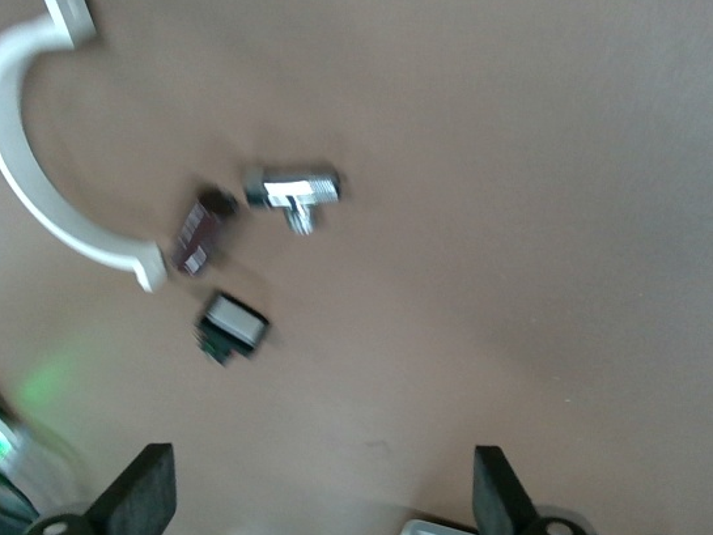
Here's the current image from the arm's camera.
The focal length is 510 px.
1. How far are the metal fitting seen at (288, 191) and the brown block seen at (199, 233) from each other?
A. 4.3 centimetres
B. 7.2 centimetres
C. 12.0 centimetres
B
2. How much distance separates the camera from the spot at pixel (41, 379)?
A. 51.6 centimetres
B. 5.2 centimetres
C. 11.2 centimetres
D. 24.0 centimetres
A
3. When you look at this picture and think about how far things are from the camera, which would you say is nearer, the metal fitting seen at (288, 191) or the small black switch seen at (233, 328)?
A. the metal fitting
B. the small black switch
A
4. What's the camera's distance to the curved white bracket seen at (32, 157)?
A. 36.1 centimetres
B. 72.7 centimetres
A
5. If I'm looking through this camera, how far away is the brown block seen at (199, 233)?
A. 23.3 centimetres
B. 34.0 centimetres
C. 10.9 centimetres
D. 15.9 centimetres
B
